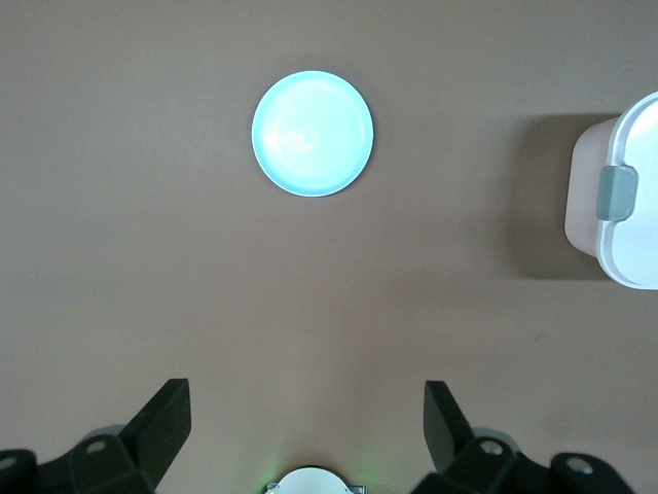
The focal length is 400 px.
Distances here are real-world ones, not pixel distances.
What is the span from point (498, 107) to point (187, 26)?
487 millimetres

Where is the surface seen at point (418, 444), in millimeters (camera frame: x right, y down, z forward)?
(157, 348, 716)

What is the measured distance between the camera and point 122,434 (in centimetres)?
11.7

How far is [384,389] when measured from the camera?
0.70m

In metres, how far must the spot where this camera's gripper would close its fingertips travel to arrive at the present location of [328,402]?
0.58

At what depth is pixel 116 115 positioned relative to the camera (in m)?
0.63

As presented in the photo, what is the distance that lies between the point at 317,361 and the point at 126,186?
432mm

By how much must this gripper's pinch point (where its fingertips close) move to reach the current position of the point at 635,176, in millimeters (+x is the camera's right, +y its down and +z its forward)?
(368, -150, 301)

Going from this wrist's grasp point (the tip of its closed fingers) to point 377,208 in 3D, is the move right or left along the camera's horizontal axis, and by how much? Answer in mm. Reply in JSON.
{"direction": "right", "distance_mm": 83}

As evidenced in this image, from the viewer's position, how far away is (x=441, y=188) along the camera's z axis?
0.63m

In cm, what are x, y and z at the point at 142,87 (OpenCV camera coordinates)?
(-29.7, -25.6, 61.9)

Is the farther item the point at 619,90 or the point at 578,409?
the point at 578,409

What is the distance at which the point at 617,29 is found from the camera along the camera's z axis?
0.57 m

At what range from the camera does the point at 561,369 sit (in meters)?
0.68

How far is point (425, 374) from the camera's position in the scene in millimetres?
689

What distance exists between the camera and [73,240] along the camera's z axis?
67.1 cm

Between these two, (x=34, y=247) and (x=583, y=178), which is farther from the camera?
(x=34, y=247)

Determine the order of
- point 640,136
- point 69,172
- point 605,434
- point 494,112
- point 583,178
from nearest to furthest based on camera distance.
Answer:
point 640,136 < point 583,178 < point 494,112 < point 69,172 < point 605,434

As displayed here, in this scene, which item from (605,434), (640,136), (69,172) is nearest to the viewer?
(640,136)

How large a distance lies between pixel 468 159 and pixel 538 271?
0.22 meters

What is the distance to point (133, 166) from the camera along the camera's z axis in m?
0.64

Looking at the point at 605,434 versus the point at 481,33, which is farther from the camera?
the point at 605,434

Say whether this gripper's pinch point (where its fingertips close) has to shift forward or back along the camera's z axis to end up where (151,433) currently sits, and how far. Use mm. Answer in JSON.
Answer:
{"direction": "back", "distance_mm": 44}

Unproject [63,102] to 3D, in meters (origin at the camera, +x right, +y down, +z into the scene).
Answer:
(-0.428, -0.237, 0.628)

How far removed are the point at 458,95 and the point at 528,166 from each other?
0.16 meters

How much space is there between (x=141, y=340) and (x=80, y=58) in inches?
18.44

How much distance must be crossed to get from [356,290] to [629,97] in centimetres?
50.7
